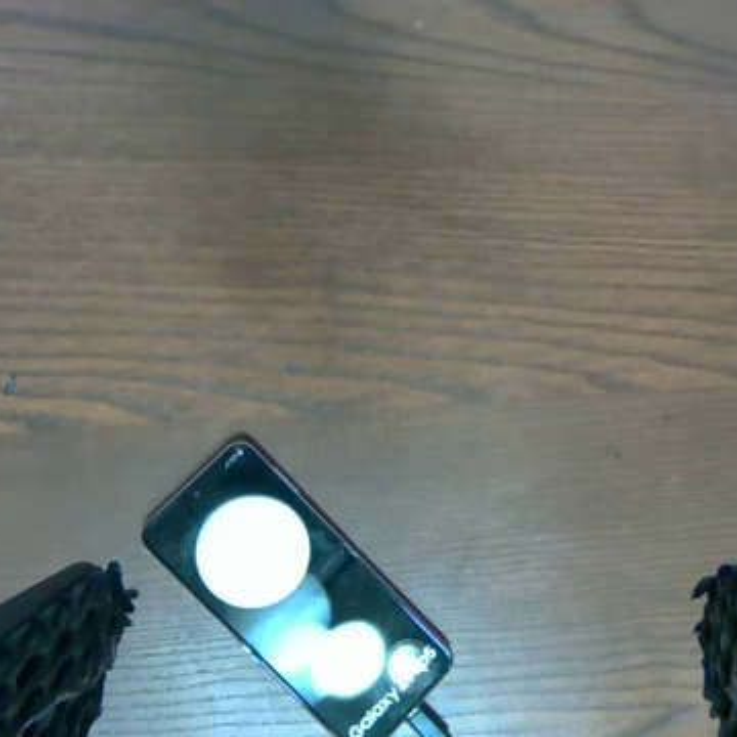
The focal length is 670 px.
Is the phone at [238, 533] left or right of the robot hand?
left

What depth would a depth sensor at the camera report for the phone at [238, 533]?
334 millimetres

